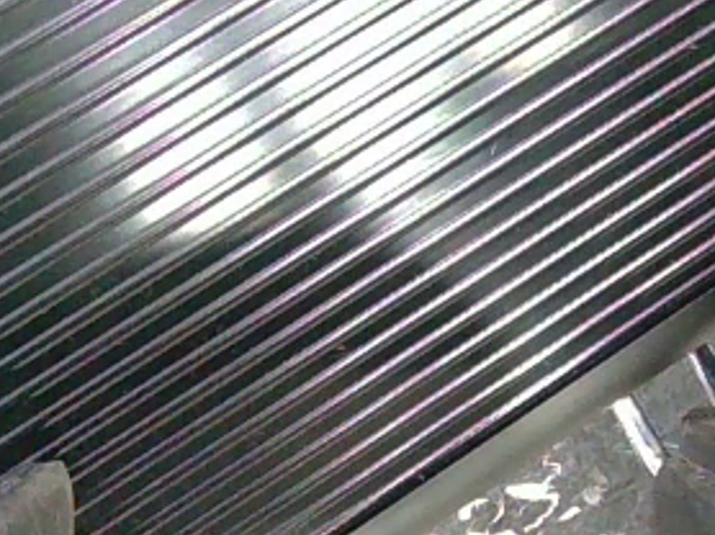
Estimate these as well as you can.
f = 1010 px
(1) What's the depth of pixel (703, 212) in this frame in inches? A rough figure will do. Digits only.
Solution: 7
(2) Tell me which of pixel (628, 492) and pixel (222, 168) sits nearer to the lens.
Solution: pixel (222, 168)
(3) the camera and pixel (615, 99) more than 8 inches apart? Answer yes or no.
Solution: No.
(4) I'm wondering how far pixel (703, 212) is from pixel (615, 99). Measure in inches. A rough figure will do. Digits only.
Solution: 1
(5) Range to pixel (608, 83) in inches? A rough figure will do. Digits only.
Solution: 6
